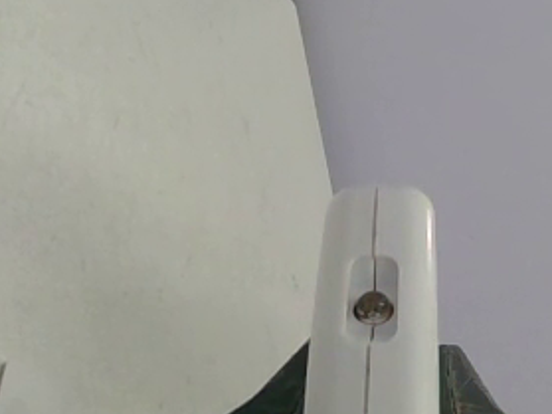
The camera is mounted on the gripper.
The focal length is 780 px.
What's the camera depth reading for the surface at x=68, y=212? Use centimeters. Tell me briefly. 41.4 cm.
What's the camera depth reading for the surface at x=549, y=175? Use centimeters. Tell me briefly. 84.6 cm.
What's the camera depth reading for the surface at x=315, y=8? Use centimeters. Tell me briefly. 101.7 cm.
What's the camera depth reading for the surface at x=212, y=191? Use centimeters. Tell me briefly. 58.8 cm.
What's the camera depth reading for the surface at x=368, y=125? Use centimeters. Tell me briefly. 94.6 cm.
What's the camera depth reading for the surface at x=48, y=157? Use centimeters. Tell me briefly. 41.2 cm.
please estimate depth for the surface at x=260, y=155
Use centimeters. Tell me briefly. Roughly 71.1 cm from the viewpoint.
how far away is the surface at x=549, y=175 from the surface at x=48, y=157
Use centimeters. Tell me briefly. Approximately 60.2 cm.
